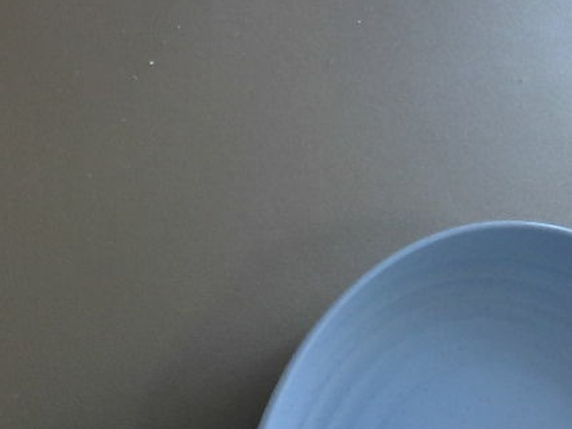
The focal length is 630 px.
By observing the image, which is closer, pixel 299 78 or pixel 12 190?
pixel 12 190

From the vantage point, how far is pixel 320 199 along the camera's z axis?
0.232m

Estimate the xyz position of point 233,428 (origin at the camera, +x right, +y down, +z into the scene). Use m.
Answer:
(-0.016, 0.068, 0.195)

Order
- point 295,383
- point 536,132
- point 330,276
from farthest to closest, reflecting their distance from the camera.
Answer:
point 536,132 → point 330,276 → point 295,383

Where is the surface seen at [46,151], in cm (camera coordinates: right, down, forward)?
(-7.7, -2.0, 19.7)

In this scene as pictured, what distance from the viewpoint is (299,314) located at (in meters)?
0.215

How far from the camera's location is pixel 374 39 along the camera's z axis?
26.4cm

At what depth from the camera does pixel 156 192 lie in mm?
208

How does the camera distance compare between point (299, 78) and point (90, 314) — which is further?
point (299, 78)

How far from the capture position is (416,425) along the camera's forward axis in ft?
0.707

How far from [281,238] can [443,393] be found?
79mm

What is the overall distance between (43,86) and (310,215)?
0.334 ft

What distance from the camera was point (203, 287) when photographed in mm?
205

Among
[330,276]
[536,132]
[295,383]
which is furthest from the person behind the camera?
[536,132]

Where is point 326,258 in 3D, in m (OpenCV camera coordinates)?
(0.014, 0.016, 0.226)

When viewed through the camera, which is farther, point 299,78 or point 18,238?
point 299,78

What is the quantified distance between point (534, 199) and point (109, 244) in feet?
0.583

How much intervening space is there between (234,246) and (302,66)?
79 mm

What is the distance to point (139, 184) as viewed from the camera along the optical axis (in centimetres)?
20.6

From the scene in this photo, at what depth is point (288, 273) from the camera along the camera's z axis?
0.218m

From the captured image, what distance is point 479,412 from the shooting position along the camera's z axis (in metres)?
0.227

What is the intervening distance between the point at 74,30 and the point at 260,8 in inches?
2.87

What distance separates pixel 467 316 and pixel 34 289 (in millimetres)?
150
